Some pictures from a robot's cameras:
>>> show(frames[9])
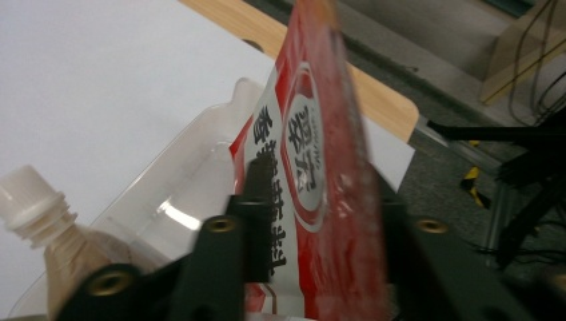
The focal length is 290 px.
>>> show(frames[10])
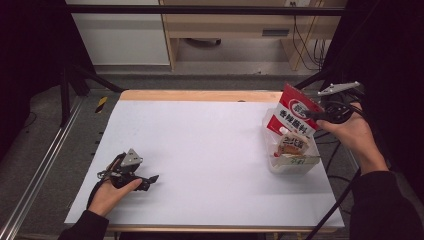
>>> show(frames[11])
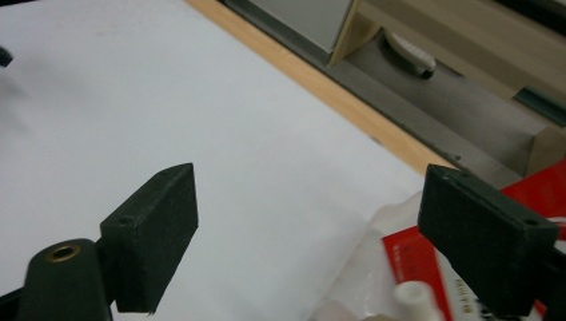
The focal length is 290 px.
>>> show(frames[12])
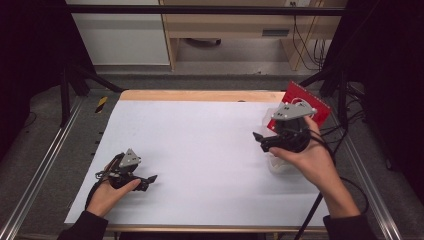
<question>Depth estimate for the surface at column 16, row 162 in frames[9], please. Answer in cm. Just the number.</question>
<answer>26.0</answer>
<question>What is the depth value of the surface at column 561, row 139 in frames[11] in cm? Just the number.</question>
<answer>138.1</answer>
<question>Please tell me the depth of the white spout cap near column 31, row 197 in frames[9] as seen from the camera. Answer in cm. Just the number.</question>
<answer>10.1</answer>
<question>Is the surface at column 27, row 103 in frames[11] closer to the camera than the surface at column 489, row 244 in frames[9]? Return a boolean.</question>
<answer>true</answer>
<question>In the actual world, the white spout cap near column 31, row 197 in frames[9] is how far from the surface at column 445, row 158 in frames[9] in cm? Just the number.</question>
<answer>128.7</answer>
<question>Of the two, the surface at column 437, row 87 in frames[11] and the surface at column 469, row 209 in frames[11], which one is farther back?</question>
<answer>surface at column 437, row 87 in frames[11]</answer>
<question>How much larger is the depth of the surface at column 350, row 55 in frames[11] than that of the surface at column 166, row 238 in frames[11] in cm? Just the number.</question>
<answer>164.3</answer>
